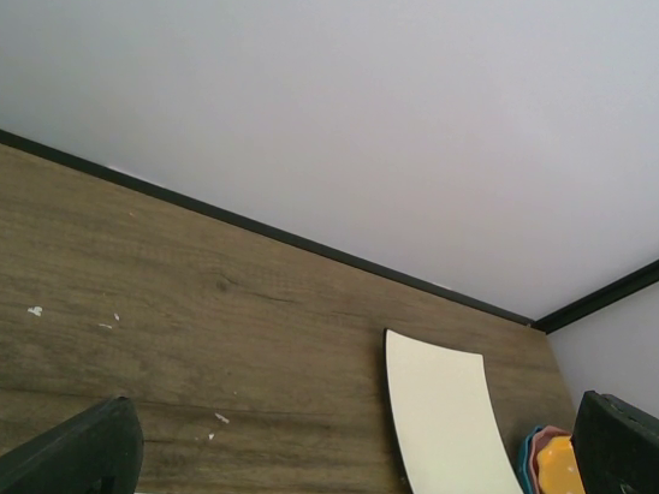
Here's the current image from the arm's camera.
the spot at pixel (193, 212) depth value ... 558 mm
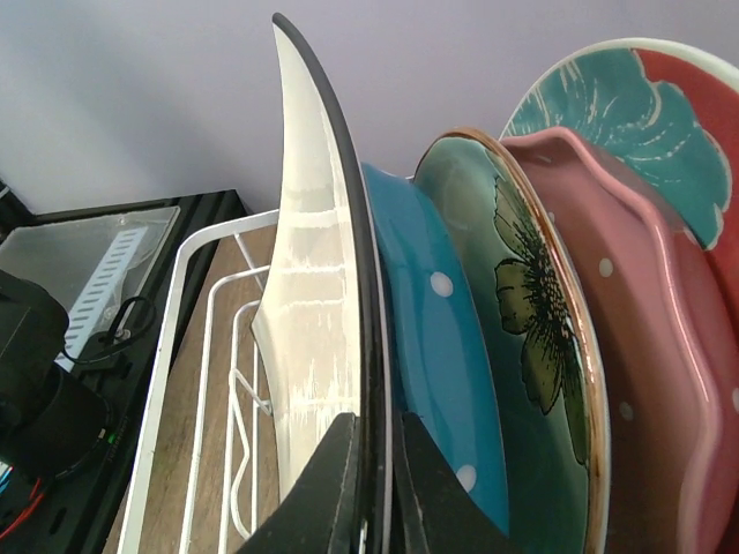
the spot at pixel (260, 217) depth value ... 280 mm
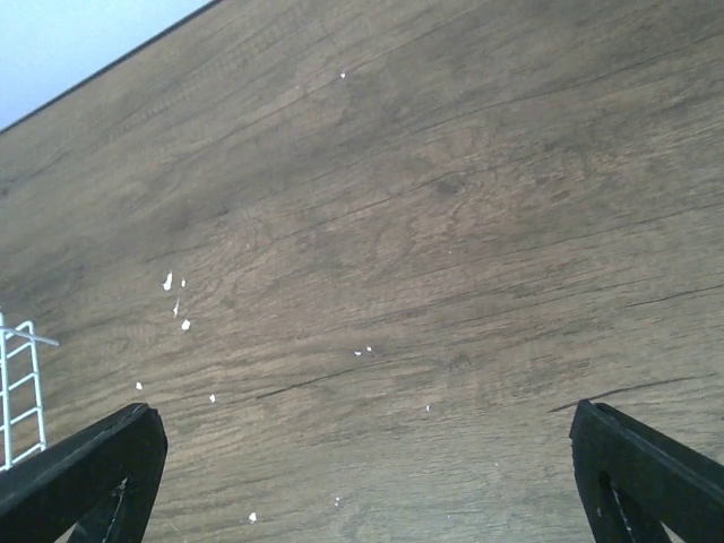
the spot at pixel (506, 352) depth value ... 256 mm
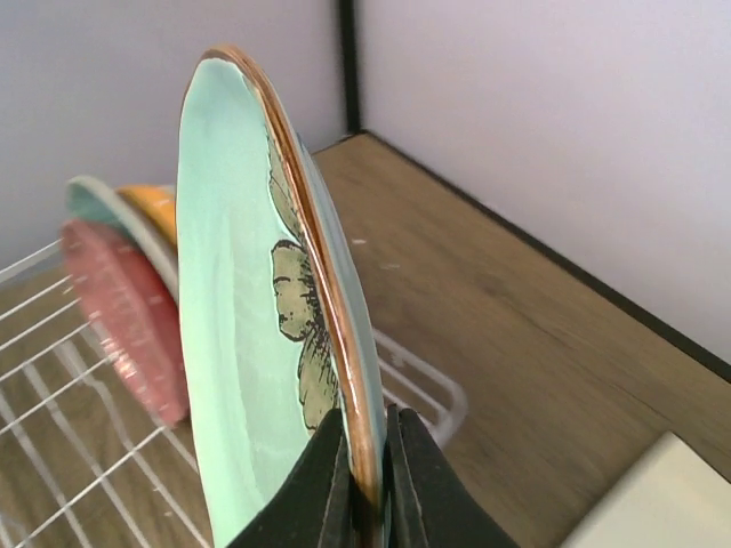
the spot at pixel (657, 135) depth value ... 411 mm
